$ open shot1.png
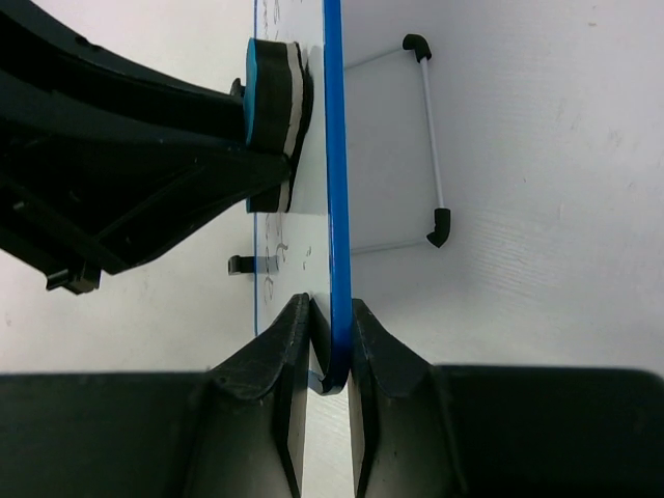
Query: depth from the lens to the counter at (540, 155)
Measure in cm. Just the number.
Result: 25.4
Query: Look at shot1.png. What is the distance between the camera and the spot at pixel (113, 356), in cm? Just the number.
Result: 40.9
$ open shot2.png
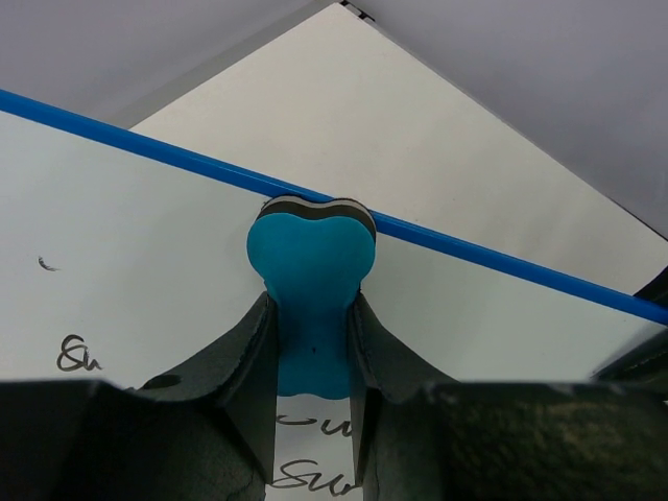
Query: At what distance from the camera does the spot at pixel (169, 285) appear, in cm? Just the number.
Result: 15.6
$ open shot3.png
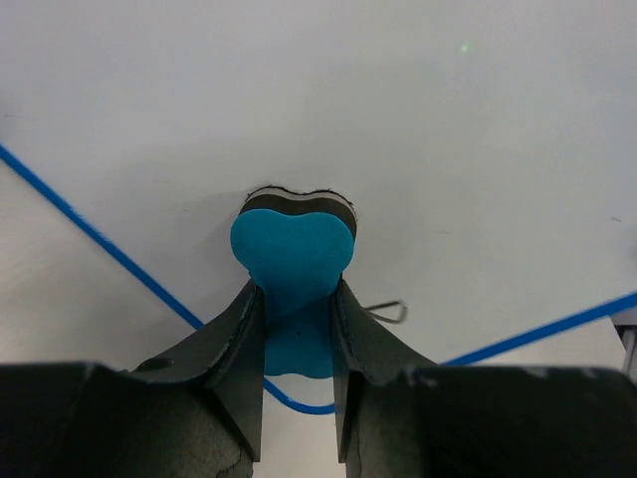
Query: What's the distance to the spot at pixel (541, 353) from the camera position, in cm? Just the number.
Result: 38.9
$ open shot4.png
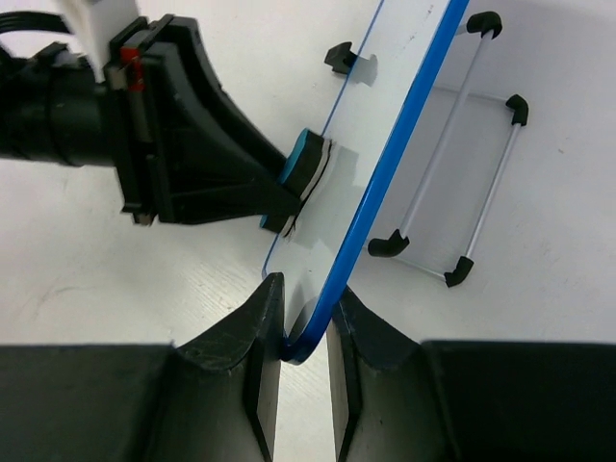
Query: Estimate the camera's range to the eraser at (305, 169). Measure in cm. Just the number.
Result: 22.5
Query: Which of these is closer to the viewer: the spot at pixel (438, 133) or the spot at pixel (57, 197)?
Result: spot at pixel (438, 133)
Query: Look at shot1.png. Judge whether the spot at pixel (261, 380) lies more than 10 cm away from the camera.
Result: Nope
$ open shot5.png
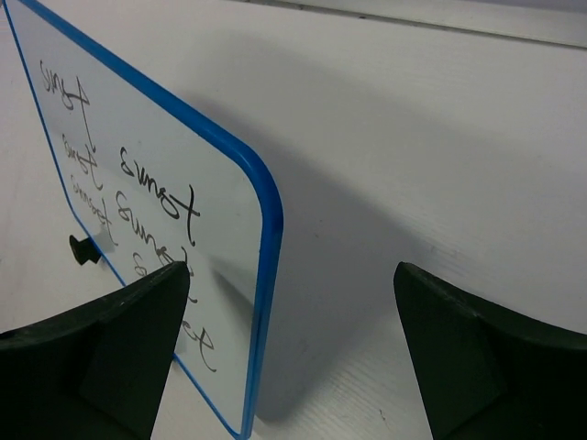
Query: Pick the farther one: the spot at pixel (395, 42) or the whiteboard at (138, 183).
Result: spot at pixel (395, 42)
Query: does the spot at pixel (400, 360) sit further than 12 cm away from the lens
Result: Yep
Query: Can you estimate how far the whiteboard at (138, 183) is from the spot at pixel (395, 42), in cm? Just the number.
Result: 20.5
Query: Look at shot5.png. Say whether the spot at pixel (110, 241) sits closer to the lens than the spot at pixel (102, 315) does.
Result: Nope
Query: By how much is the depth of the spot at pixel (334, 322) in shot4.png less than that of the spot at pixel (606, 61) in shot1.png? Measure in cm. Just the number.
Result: 14.8
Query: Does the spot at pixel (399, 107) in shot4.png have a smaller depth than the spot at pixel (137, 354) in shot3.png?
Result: Yep
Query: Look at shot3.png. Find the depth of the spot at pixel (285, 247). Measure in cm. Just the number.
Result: 12.3
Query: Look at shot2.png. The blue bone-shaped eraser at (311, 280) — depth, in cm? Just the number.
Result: 12.5
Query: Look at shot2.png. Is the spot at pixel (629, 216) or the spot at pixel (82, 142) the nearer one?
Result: spot at pixel (82, 142)
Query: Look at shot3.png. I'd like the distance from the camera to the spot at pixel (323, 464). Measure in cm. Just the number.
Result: 22.9
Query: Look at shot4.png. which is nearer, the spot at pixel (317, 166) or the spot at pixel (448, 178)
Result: spot at pixel (317, 166)
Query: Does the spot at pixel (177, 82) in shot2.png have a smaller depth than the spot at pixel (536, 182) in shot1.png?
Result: Nope
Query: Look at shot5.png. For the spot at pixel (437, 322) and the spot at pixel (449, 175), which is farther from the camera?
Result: spot at pixel (449, 175)
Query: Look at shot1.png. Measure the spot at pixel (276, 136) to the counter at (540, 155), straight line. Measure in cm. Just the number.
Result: 18.4
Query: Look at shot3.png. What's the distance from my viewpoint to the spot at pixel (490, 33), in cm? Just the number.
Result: 10.5
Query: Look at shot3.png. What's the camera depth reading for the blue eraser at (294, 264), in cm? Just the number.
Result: 12.5
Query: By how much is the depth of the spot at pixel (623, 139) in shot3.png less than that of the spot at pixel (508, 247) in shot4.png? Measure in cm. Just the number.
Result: 17.7
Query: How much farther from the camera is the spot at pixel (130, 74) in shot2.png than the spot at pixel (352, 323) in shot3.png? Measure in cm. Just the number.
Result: 26.4
